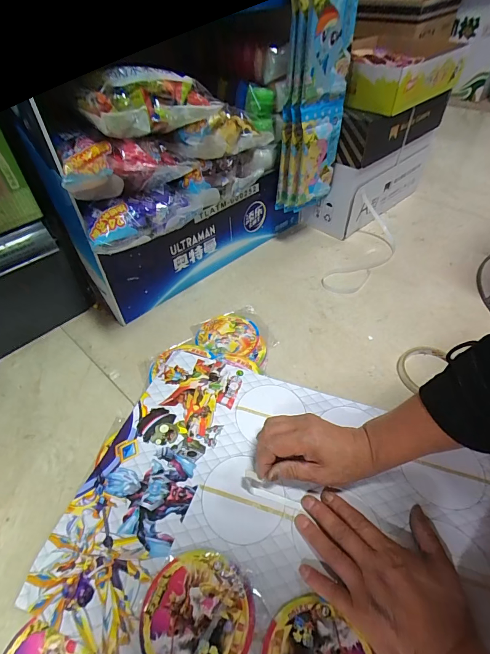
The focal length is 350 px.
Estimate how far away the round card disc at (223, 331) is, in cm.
53.9
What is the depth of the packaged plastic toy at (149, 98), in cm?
40.8
